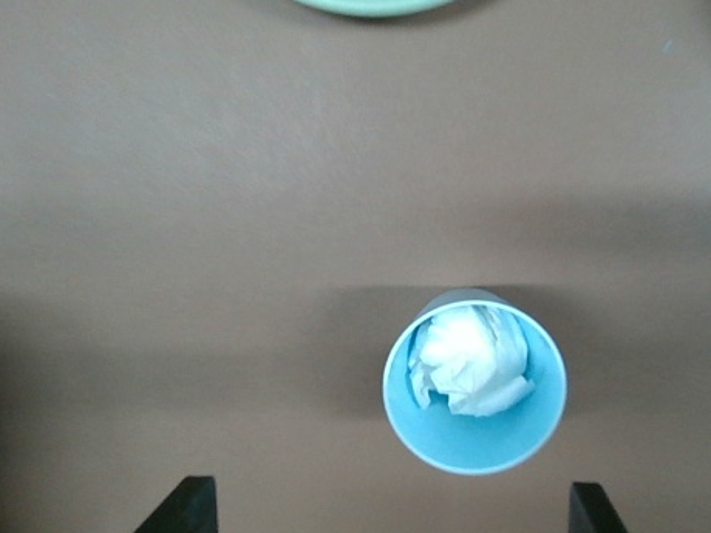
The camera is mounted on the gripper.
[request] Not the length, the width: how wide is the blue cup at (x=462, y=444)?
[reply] The breadth of the blue cup at (x=462, y=444) is about 8.4 centimetres.
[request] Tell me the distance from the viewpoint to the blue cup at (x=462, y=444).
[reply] In this image, the depth of the blue cup at (x=462, y=444) is roughly 27.7 centimetres.
